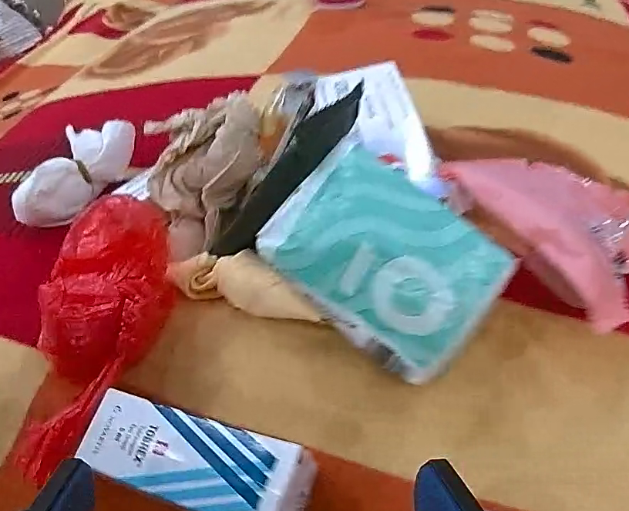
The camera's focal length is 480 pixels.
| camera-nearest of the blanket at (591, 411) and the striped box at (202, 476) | The striped box |
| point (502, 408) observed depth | 155 millimeters |
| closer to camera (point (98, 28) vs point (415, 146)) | Point (415, 146) |
